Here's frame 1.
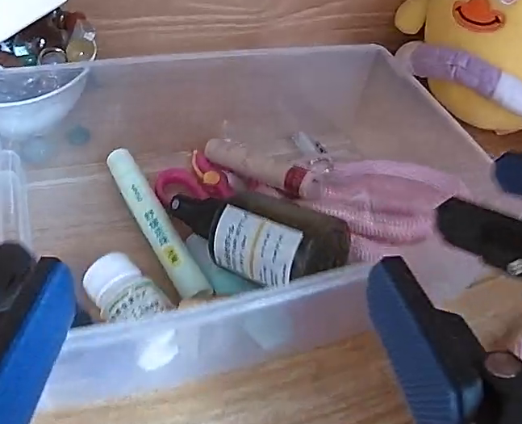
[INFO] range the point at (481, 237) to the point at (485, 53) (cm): 23.9
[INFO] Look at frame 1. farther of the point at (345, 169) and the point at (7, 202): point at (345, 169)
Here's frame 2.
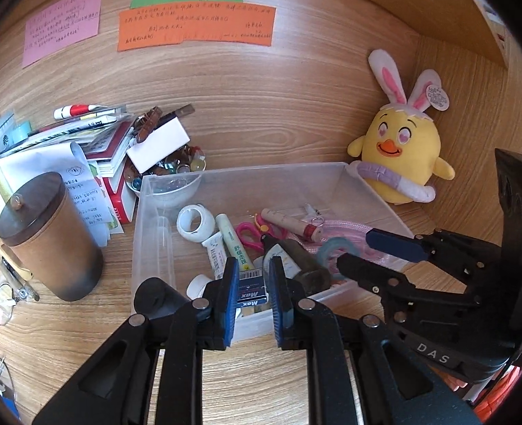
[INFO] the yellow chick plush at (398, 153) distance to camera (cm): 27.2
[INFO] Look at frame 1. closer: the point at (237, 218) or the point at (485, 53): point at (237, 218)
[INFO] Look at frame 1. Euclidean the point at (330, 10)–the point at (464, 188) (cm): 22.5
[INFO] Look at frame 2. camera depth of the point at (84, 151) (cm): 14.2
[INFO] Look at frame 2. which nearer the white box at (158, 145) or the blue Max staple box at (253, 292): blue Max staple box
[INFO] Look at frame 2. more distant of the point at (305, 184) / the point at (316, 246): point at (305, 184)
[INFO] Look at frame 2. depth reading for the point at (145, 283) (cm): 10.6
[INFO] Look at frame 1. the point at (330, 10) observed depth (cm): 40.9
